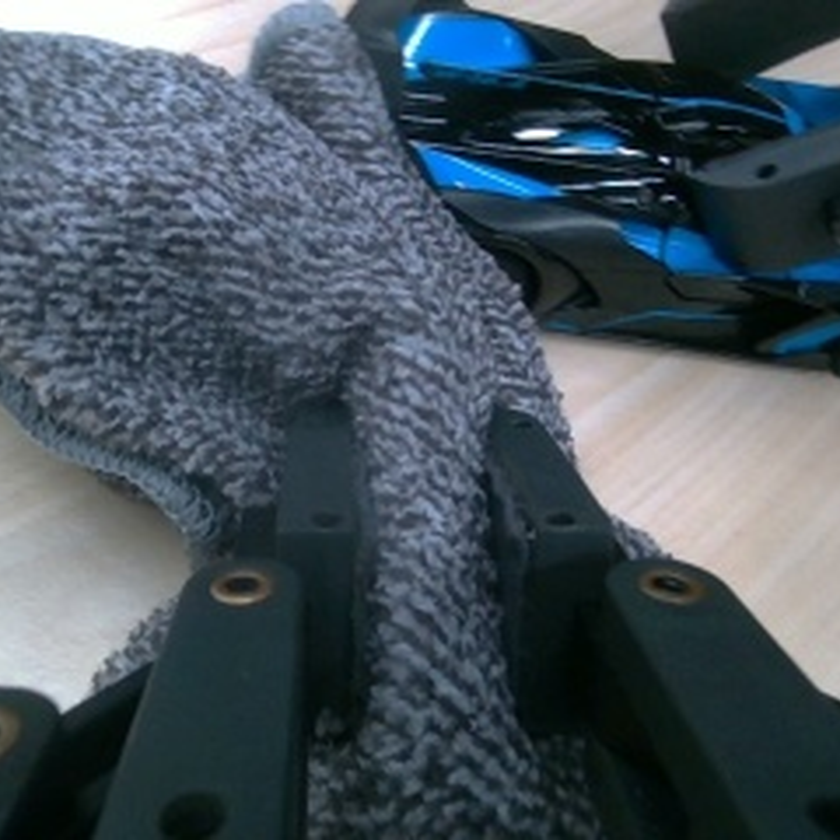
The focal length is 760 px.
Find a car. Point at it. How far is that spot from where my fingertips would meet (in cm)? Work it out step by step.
Where the fingertips would meet: pixel (401, 470), depth ≈ 11.4 cm
Car: pixel (561, 134), depth ≈ 14.2 cm
Forward = object depth - fingertip depth = 14.2 - 11.4 = 2.8 cm
Right of the fingertips ≈ 3.3 cm
Down from the fingertips ≈ -6.1 cm
Straight-line distance = √(forward² + right² + down²) = √(2.8² + 3.3² + (-6.1)²) = 7.5 cm
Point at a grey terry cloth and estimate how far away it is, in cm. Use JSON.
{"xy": [159, 232], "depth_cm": 8.3}
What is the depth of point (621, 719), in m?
0.07
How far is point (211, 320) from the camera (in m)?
0.09
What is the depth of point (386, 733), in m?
0.07
